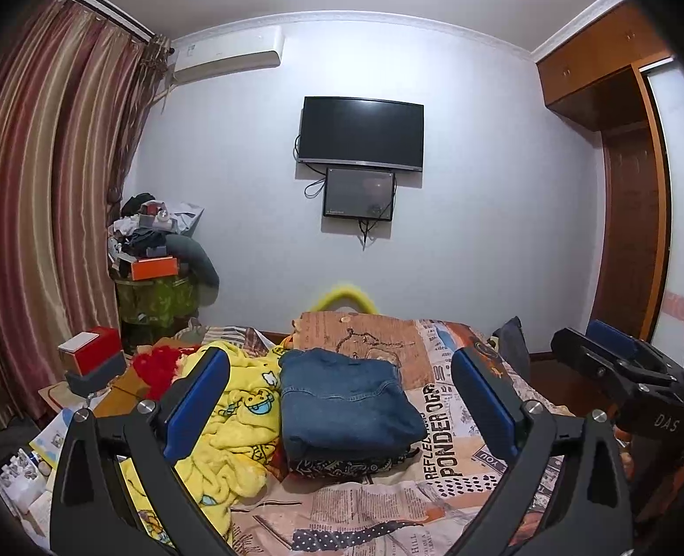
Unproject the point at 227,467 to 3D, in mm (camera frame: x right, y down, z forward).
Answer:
(-195, 325, 348)

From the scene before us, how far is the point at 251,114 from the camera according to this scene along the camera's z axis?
1.432 meters

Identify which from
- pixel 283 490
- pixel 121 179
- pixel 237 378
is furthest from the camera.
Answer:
pixel 121 179

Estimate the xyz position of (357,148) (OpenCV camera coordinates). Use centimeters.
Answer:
(9.0, -72.7, 140.1)

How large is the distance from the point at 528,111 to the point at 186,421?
2291 mm

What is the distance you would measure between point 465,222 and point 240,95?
5.556 ft

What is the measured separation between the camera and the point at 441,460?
1.299 ft

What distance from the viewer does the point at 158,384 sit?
483 mm

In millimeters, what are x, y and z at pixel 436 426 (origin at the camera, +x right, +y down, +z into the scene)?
(202, 317, 487)

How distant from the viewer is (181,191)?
60.76 inches

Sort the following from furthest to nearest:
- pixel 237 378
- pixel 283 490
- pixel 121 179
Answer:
pixel 121 179 → pixel 237 378 → pixel 283 490

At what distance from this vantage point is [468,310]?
1.664m

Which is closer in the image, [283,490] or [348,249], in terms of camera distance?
[283,490]

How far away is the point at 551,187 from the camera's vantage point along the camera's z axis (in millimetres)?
1451

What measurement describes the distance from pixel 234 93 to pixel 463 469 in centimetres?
210.6

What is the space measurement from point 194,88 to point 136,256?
1.268 m

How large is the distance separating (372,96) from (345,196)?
69.2cm

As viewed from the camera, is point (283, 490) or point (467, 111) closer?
point (283, 490)

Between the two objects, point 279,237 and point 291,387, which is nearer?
point 291,387

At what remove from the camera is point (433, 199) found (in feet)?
4.988

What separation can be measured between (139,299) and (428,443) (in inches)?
60.48

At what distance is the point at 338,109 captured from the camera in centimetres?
135.5

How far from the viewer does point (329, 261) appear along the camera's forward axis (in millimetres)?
1625
